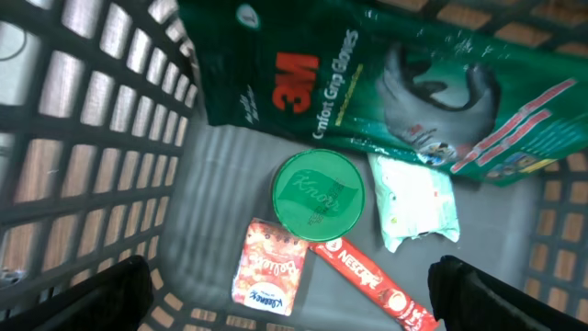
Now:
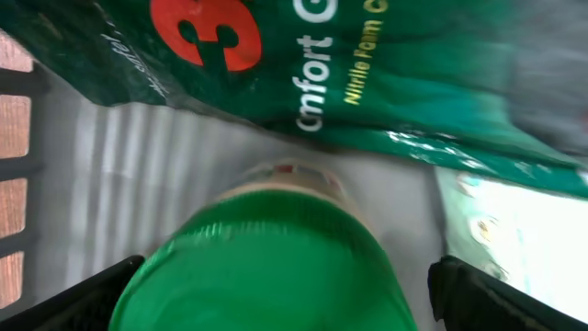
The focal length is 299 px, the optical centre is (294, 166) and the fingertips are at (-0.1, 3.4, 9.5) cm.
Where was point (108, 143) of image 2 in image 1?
[212, 145]
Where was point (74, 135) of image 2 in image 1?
[195, 140]
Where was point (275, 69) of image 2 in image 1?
[310, 112]
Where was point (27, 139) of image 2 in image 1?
[182, 138]
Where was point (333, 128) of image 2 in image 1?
[327, 137]
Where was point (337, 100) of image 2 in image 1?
[332, 124]
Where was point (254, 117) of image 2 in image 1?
[296, 131]
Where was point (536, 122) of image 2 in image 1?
[396, 132]
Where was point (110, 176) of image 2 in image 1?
[210, 162]
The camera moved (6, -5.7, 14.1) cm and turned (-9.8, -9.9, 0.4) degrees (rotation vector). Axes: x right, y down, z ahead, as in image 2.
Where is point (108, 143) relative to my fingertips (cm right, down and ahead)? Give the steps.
Match in image 1: (212, 145)
Lens distortion: small
Without the rotation = (212, 145) rotated by (9.8, 9.9, -0.4) degrees = (264, 94)
Shift in x = 264 − 108 = 156 px
Pixels from centre = 264 − 294 = -30 px
Depth = (focal length × move right − pixels from centre × move ahead) / shift = (299 × 6 − (-30) × 14.1) / 156 = (1794 − (-423)) / 156 = 2217 / 156 = 14.2 cm
Right of the camera = (x − centre x) × depth / focal length = (108 − 294) × 14.2 / 299 = -8.8 cm
Down from the camera = (y − centre y) × depth / focal length = (143 − 166) × 14.2 / 299 = -1.1 cm
From the fingertips = (right, down, depth) − fingertips = (-8.8, -1.1, 14.2) − (-0.1, 3.4, 9.5) = (-8.7, -4.5, 4.7) cm
Is that point where the fingertips would close? no
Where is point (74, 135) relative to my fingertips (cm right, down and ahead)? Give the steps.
Match in image 1: (195, 140)
Lens distortion: small
Without the rotation = (195, 140) rotated by (9.8, 9.9, -0.4) degrees = (247, 90)
Shift in x = 247 − 74 = 173 px
Pixels from centre = 247 − 294 = -47 px
Depth = (focal length × move right − pixels from centre × move ahead) / shift = (299 × 6 − (-47) × 14.1) / 173 = (1794 − (-662.7)) / 173 = 2456.7 / 173 = 14.2 cm
Right of the camera ≈ -10.6 cm
Down from the camera ≈ -1.5 cm
From the fingertips = (right, down, depth) − fingertips = (-10.6, -1.5, 14.2) − (-0.1, 3.4, 9.5) = (-10.5, -4.9, 4.7) cm
Is that point where the fingertips would close? no
